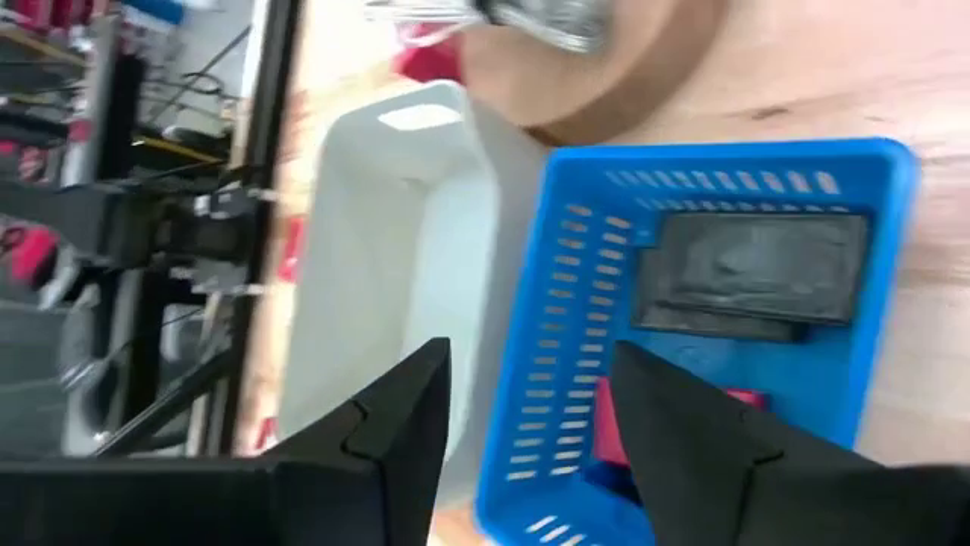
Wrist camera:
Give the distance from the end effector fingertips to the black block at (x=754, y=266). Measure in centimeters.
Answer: 9.5
